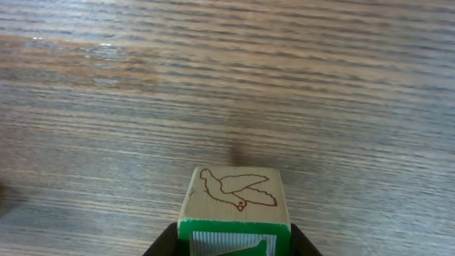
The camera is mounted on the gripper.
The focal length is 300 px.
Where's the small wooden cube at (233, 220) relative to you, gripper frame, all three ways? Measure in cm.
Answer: Right by 0.0 cm; up by 1.6 cm; back by 1.0 cm.
